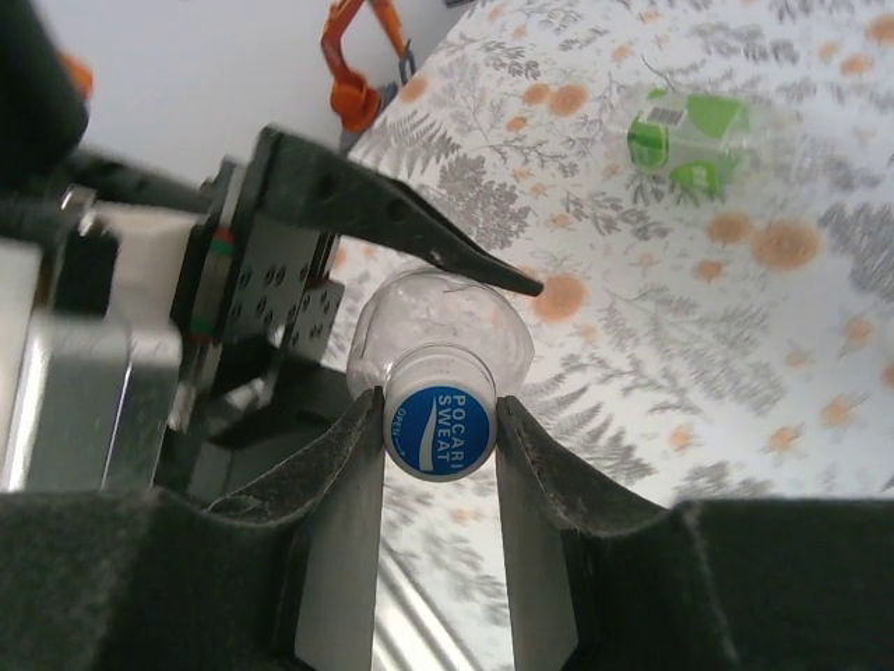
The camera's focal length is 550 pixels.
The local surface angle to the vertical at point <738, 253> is 90 degrees.
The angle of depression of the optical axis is 53 degrees.
